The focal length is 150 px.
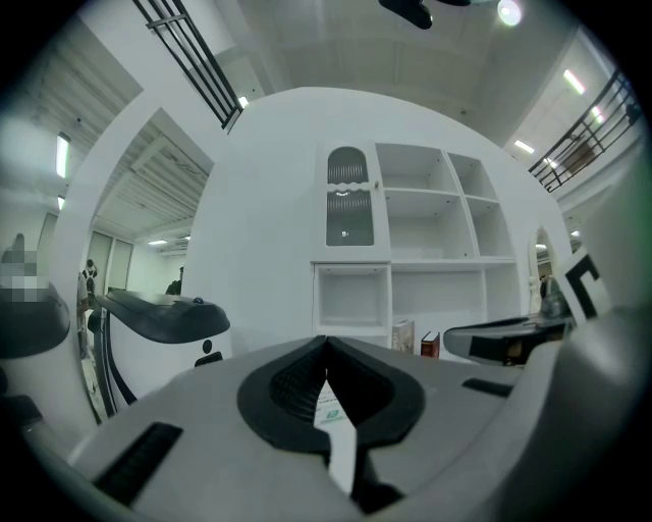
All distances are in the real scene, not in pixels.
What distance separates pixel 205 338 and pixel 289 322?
43.3 cm

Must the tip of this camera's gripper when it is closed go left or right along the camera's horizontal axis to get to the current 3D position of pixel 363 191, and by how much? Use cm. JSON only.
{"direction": "right", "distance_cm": 15.3}

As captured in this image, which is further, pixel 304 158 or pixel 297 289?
pixel 304 158

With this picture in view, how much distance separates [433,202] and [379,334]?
2.204 feet

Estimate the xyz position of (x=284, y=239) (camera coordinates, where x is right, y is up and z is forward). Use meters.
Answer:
(-0.245, 0.128, 0.910)

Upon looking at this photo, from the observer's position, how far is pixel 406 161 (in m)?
0.757

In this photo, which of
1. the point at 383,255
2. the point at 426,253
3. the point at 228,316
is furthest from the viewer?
the point at 228,316

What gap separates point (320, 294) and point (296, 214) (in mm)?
556

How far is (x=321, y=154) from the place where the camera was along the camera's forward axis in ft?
2.255

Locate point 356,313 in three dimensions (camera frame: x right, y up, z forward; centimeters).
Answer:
(15.6, -27.0, 74.4)

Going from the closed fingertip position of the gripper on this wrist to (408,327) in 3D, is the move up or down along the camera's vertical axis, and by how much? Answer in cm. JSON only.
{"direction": "down", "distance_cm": 21.7}

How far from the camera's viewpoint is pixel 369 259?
1.783ft

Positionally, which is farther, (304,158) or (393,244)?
(304,158)

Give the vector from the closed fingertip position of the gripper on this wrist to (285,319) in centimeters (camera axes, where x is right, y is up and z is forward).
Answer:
(-22.7, -27.8, 70.0)

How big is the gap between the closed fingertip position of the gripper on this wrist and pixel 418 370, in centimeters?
6.4

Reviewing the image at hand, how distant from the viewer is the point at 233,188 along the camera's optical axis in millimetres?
1092

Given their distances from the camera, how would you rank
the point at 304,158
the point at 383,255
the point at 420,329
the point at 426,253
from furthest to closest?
the point at 304,158 > the point at 426,253 > the point at 420,329 > the point at 383,255

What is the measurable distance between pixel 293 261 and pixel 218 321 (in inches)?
19.40

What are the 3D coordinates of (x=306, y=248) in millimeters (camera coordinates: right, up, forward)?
(-109, 69, 875)

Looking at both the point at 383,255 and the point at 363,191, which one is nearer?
the point at 383,255

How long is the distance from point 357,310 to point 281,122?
70.62 inches

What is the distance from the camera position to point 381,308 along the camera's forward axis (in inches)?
24.32

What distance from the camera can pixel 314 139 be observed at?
1.058 metres

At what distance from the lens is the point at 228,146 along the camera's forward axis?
1.279 meters

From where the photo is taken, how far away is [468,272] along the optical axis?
2.300ft

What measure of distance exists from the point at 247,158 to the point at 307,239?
103.0 cm

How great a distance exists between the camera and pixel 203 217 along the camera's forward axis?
3.575ft
